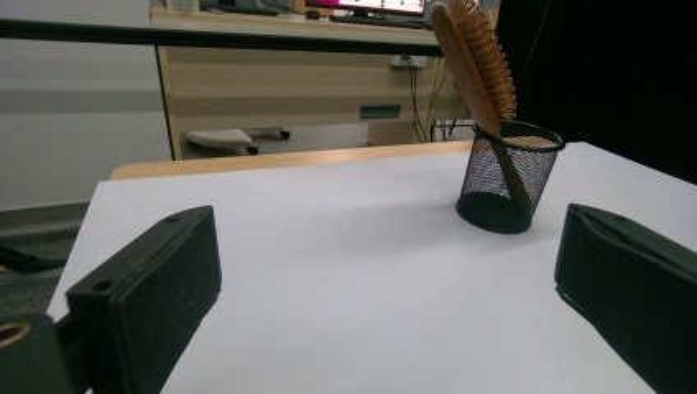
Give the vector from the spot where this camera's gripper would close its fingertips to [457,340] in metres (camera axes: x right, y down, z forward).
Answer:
(0.065, 0.092, 0.131)

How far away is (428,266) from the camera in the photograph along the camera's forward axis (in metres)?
0.31

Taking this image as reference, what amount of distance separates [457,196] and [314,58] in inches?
46.51

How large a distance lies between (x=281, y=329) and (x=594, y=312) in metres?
0.20

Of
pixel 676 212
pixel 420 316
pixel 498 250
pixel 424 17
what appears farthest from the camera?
pixel 424 17

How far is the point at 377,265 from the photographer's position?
0.31 metres

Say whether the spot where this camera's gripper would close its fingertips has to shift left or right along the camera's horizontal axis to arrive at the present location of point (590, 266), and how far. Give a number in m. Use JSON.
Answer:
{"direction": "right", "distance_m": 0.046}

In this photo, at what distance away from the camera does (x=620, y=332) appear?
0.244 ft

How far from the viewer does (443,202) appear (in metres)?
0.42

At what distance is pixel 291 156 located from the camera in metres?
0.56

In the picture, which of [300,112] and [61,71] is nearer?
[61,71]

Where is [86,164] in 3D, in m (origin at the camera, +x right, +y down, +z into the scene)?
(-0.952, -0.116, 1.279)

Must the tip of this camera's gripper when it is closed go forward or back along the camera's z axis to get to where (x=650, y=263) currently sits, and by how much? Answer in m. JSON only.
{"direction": "back", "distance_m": 0.046}

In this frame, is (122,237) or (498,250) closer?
(122,237)

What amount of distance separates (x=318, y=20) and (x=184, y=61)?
1.929 feet

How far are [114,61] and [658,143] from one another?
187.6 cm

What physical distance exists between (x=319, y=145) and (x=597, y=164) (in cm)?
176.8

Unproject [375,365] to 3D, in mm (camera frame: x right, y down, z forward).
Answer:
(16, 105, 222)

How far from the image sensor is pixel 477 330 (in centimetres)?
25.4

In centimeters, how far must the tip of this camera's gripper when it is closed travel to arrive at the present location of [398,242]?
23.5

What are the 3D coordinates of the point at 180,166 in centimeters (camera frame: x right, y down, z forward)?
(-23.6, -4.2, 49.6)

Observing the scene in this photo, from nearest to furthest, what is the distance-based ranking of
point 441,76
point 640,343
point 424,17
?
point 640,343 < point 441,76 < point 424,17

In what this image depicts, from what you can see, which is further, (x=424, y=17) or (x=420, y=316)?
(x=424, y=17)

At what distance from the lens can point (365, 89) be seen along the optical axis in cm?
159.9

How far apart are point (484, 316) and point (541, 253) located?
123 mm

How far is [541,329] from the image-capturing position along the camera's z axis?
10.26 inches

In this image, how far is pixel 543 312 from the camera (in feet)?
0.90
